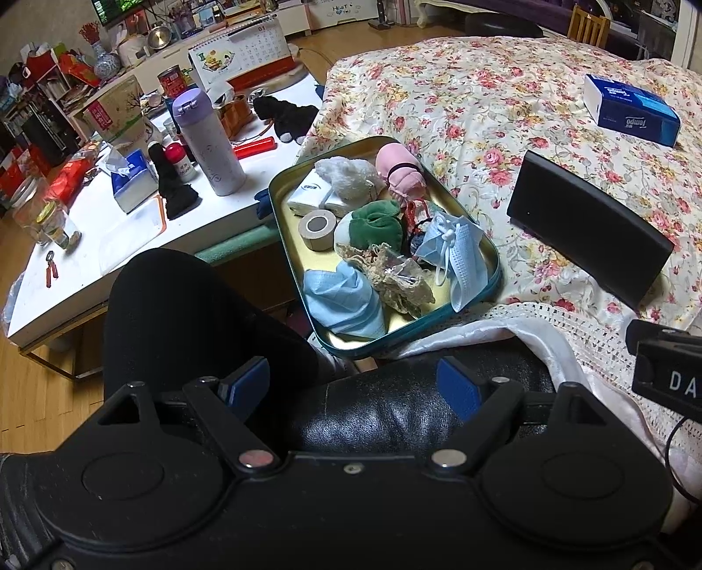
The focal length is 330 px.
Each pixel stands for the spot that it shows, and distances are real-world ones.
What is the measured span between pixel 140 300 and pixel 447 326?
0.26 metres

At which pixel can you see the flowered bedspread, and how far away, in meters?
(483, 101), 0.385 meters

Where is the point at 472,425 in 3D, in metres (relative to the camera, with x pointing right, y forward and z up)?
(0.029, 0.072, -0.034)

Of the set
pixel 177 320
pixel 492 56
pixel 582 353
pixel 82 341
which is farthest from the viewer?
pixel 82 341

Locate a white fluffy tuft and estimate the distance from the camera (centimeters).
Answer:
(347, 173), 34.4 centimeters

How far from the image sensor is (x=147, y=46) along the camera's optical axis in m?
1.69

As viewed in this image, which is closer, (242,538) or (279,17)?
(242,538)

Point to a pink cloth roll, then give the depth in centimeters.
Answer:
[402,173], 37.6 centimeters

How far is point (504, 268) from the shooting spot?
31.0 cm

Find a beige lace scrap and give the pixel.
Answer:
[395, 276]

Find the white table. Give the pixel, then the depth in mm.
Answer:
[87,267], 483 mm

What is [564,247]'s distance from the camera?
0.25m

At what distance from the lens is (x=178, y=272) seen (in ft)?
0.66

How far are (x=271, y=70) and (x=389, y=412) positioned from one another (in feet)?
2.70

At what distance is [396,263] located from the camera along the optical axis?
292 mm

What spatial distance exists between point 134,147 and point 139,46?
2.23 m

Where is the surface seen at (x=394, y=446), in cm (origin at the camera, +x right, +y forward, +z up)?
(3.0, 22.2, -11.9)

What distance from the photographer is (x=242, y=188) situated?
49.9 centimetres

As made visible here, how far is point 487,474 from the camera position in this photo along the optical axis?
0.177ft

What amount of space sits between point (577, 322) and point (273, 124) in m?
0.63

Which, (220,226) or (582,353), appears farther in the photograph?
(220,226)

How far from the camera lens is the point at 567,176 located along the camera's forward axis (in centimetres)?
22.5
